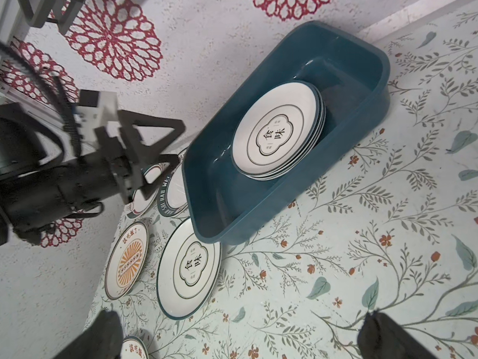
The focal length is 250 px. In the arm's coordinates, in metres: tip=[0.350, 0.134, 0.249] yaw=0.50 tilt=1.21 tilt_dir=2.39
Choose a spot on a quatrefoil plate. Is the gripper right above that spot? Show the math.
Quatrefoil plate: at (190, 269)
Where the gripper would land: (402, 356)
Gap right in the image: about -0.319 m
Gap up in the image: about 0.145 m
Image right, in the arm's axes = (cos(yaw), sin(yaw)) = (cos(0.50), sin(0.50)) = (0.878, 0.479)
Image up, in the arm's axes = (-sin(yaw), cos(yaw)) = (-0.479, 0.878)
Move = gap right * image right + gap up * image up = -0.319 * (0.878, 0.479) + 0.145 * (-0.479, 0.878) = (-0.350, -0.025) m
Target = tip + move = (0.350, 0.134) + (-0.350, -0.025) = (0.000, 0.109) m
Distance to move = sqrt((-0.350)^2 + (-0.025)^2) = 0.351 m
Lined up (within 0.02 m)? 0.351 >= 0.02, so no
